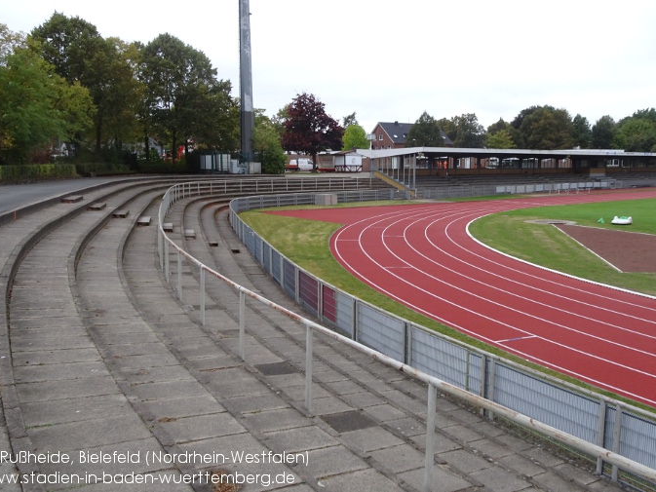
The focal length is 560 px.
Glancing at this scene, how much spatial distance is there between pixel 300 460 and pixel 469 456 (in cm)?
185

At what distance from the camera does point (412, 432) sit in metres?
6.20

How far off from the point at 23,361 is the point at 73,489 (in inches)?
132

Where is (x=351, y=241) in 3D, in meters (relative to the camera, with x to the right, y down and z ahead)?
(1.30, -0.27, 30.75)

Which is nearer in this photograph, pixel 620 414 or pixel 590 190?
pixel 620 414

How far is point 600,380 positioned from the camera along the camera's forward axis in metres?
11.5

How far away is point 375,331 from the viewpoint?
11.7 meters

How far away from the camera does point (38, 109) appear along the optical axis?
38085 millimetres

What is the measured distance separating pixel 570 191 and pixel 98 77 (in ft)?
176

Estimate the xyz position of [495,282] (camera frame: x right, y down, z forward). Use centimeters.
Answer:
(621, 134, 2045)

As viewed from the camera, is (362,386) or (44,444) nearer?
(44,444)

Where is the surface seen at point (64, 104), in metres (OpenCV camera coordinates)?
(-19.49, -10.51, 43.37)

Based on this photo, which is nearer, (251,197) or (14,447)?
(14,447)

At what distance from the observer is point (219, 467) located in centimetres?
477

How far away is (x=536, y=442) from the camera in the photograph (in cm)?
666

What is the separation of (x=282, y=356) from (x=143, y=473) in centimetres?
461

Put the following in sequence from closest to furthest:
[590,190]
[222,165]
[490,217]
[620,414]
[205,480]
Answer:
1. [205,480]
2. [620,414]
3. [490,217]
4. [222,165]
5. [590,190]

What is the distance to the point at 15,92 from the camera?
3761 cm

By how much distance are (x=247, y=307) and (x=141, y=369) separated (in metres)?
5.64

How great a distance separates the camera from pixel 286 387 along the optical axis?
23.8ft

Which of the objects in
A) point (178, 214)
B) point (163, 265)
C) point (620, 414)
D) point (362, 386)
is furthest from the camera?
point (178, 214)

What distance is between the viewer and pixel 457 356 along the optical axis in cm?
897

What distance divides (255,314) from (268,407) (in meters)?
6.31
